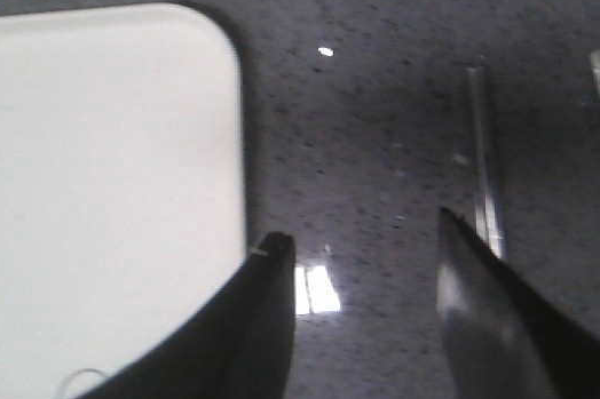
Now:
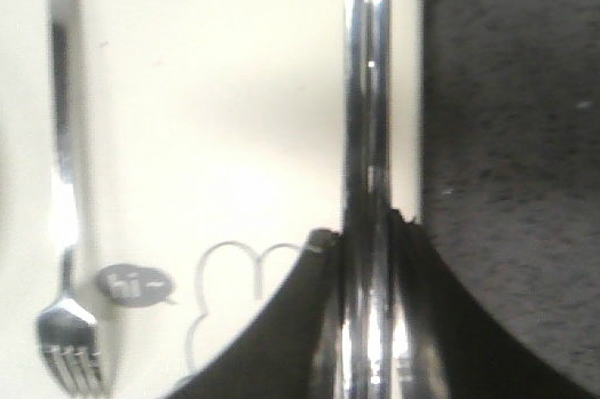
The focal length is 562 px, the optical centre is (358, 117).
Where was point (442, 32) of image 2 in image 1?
[263, 157]
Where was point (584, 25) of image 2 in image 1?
[376, 137]
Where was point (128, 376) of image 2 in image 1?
out of view
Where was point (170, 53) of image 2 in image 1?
[28, 207]
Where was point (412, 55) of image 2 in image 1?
[236, 181]
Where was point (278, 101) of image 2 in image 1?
[129, 235]
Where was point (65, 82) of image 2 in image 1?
out of view
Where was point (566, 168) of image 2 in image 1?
[382, 256]
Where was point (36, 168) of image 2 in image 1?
out of view
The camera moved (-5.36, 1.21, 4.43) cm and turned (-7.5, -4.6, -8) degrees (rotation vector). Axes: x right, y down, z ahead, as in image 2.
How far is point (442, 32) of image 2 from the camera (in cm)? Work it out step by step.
Same point in image 1: (263, 157)
Lens distortion: small
With the camera's turn undone = (263, 157) rotated by (7.5, 4.6, 8) degrees = (309, 73)
Shift in x = 309 - 442 = -133 px
Pixels from centre = 309 - 358 = -49 px
Depth = (focal length * move right - pixels from centre * move ahead) / shift = (562 * (-5.36) - (-49) * 4.43) / (-133) = (-3012.32 - (-217.07)) / (-133) = -2795.25 / (-133) = 21.0 cm
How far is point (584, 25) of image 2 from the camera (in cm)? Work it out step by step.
Same point in image 1: (376, 137)
Lens distortion: small
With the camera's turn undone = (376, 137) rotated by (7.5, 4.6, 8) degrees = (424, 69)
Shift in x = 424 - 584 = -160 px
Pixels from centre = 424 - 358 = 66 px
Depth = (focal length * move right - pixels from centre * move ahead) / shift = (562 * (-5.36) - 66 * 4.43) / (-160) = (-3012.32 - 292.38) / (-160) = -3304.7 / (-160) = 20.7 cm
